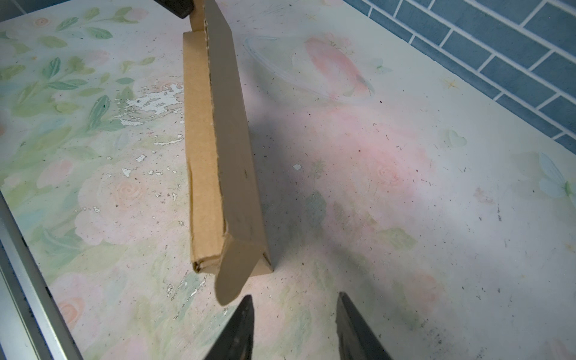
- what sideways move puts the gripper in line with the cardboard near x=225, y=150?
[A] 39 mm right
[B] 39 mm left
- [B]
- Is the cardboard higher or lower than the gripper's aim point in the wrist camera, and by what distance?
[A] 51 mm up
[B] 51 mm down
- [A]
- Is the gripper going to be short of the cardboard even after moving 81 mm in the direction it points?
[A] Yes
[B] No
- [B]
